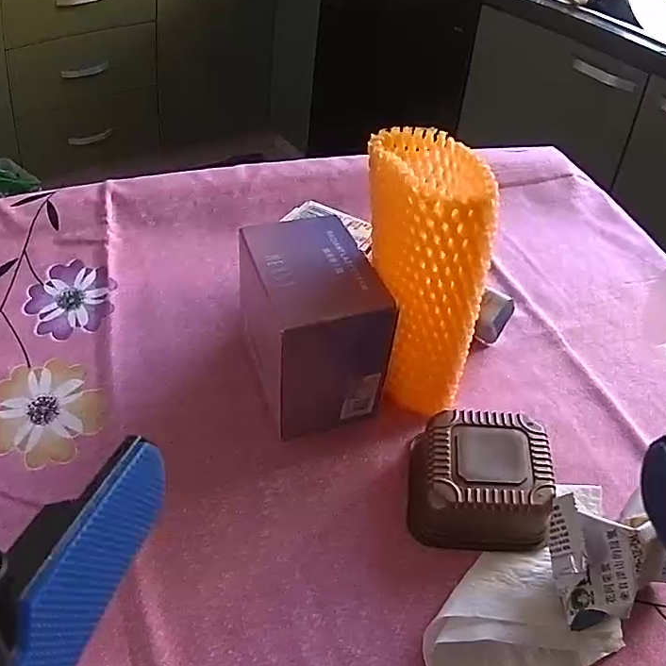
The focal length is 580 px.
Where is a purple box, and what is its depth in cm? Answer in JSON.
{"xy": [320, 316], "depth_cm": 23.7}
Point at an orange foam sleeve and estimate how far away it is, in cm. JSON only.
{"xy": [435, 202], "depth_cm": 21.3}
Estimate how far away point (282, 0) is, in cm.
163.5
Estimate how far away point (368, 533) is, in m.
0.241
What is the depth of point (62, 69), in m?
1.363
